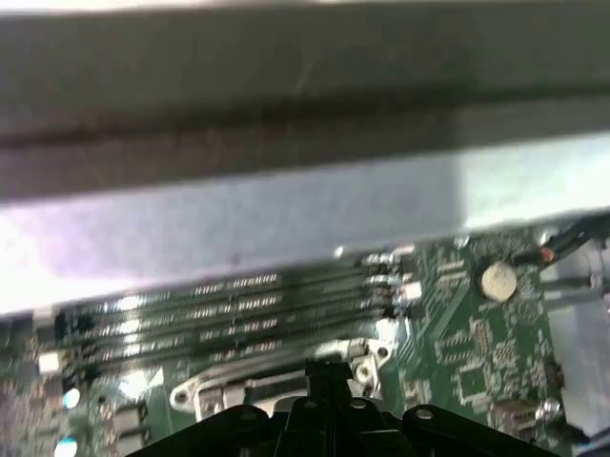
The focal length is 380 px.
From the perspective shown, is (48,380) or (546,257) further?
(546,257)

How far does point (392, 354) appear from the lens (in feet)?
0.607

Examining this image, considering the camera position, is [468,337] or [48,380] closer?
[48,380]

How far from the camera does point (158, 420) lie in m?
0.163

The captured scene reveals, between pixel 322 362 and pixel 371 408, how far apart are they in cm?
6.0

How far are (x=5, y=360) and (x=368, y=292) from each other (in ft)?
0.518

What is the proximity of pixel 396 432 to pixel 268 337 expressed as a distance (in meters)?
0.089

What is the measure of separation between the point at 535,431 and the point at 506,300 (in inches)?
2.72

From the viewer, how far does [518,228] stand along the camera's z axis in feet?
0.656

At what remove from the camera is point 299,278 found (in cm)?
17.7

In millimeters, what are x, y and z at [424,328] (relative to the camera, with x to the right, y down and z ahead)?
(60, 48, 189)

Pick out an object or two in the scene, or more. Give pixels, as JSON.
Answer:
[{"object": "case wall", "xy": [285, 190]}]

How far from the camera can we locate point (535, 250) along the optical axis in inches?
7.51

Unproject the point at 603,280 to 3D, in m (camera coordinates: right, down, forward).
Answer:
(0.182, 0.029, 0.227)

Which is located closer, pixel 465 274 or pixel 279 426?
pixel 279 426

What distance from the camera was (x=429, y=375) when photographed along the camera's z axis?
18.8 centimetres

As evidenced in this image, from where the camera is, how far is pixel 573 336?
0.221 m

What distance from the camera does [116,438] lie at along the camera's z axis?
157 mm
